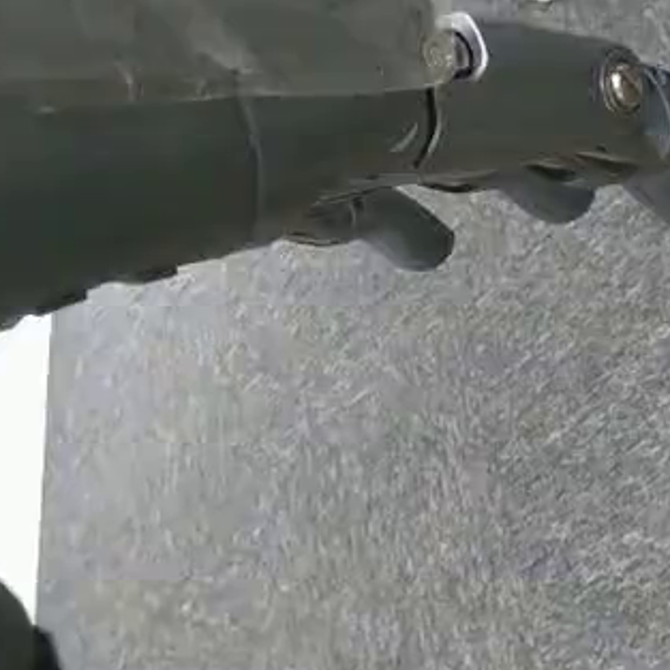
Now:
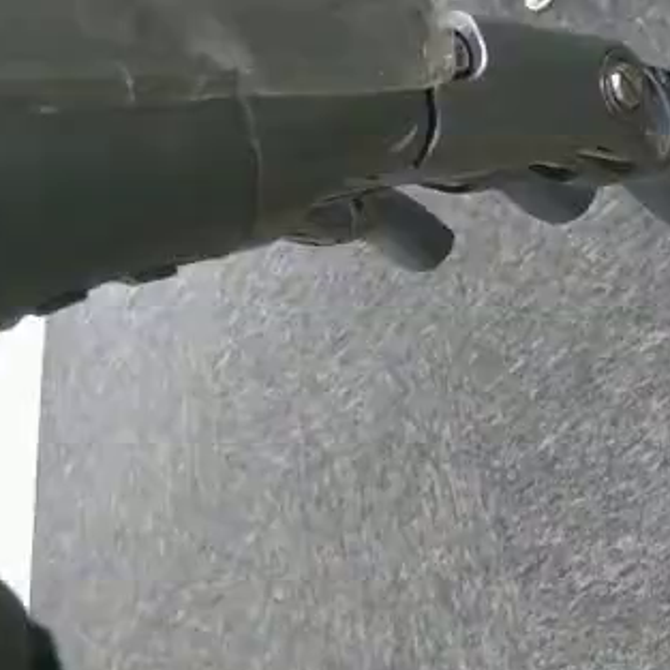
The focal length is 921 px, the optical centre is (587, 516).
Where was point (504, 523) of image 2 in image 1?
[510, 517]
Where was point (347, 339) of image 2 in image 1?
[354, 332]
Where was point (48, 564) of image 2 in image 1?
[55, 555]
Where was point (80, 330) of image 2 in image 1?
[87, 325]
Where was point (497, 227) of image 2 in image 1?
[501, 224]
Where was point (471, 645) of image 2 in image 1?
[477, 639]
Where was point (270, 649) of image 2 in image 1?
[276, 642]
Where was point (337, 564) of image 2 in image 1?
[343, 557]
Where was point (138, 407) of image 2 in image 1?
[145, 400]
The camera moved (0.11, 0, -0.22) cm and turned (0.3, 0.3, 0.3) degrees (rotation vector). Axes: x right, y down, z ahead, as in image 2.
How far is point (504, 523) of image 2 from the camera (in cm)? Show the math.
Same point in image 1: (510, 517)
Lens distortion: small
With the camera's turn undone = (510, 517) rotated by (-0.3, -0.3, -0.3) degrees = (505, 522)
Shift in x = 505 - 504 = 1 px, too small to triangulate
Depth ≈ 87.4 cm
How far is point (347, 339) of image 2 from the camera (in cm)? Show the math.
Same point in image 1: (354, 332)
Lens distortion: small
With the camera's turn undone = (354, 332) rotated by (-0.3, -0.3, -0.3) degrees = (348, 338)
Shift in x = 348 - 347 = 1 px, too small to triangulate
Depth ≈ 113.2 cm
